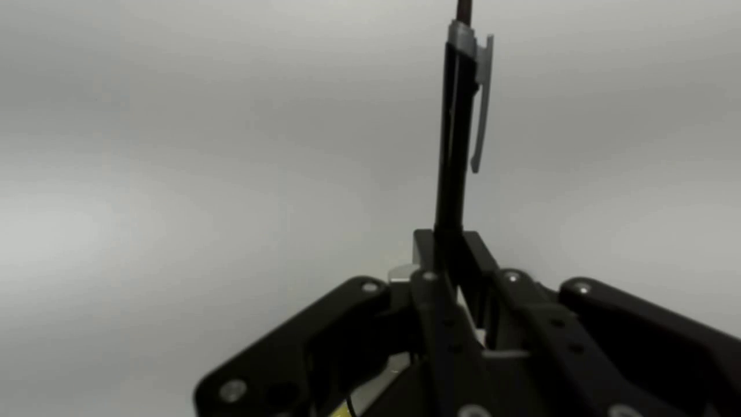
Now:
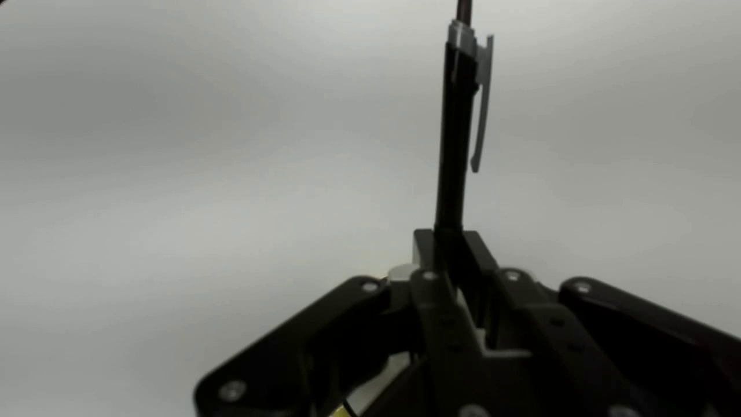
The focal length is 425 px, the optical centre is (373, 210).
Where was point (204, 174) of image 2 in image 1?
[220, 159]
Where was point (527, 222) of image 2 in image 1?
[537, 240]
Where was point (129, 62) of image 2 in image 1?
[131, 18]
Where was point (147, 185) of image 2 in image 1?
[159, 165]
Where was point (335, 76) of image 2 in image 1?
[368, 64]
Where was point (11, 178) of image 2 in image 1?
[8, 142]
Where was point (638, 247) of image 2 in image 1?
[633, 272]
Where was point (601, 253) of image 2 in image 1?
[598, 274]
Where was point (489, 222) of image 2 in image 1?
[501, 236]
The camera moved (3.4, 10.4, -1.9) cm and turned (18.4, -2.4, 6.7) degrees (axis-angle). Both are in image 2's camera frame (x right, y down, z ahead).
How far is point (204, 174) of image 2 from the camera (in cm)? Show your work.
In image 1: (220, 159)
Lens distortion: small
Corrected for the turn = (220, 159) rotated by (-18.4, 2.4, -6.7) degrees = (240, 314)
Parallax in y = 314 − 174 = 140 px
Pixels from centre = 314 − 210 = 104 px
Depth = (focal length × move down − pixels from centre × move ahead) ÷ parallax = (425 × 10.4 − 104 × (-1.9)) ÷ 140 = (4420 − (-197.6)) ÷ 140 = 4617.6 ÷ 140 = 33.0 cm
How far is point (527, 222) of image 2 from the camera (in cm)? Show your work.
In image 1: (537, 240)
Lens distortion: small
Corrected for the turn = (537, 240) rotated by (-18.4, 2.4, -6.7) degrees = (582, 364)
Parallax in y = 364 − 222 = 142 px
Pixels from centre = 364 − 210 = 154 px
Depth = (focal length × move down − pixels from centre × move ahead) ÷ parallax = (425 × 10.4 − 154 × (-1.9)) ÷ 142 = (4420 − (-292.6)) ÷ 142 = 4712.6 ÷ 142 = 33.2 cm
